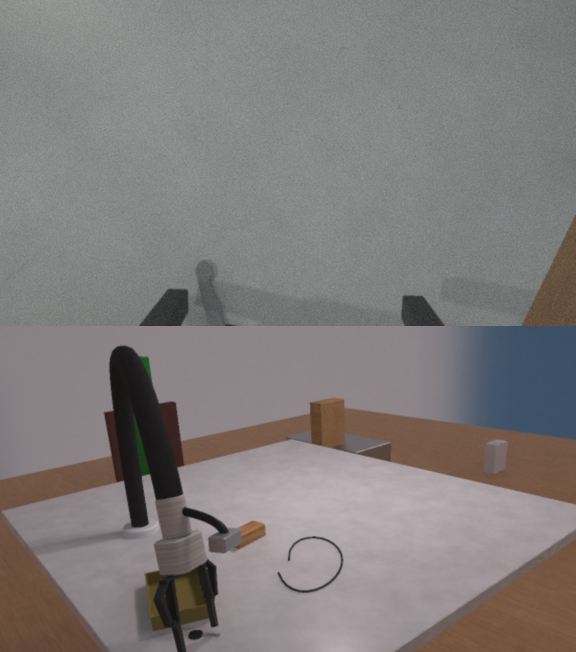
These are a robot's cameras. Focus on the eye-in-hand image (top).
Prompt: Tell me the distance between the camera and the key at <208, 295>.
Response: I'd estimate 16.9cm.

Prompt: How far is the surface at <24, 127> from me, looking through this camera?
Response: It's about 16.3cm away.

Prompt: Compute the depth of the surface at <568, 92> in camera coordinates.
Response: About 20.0cm.

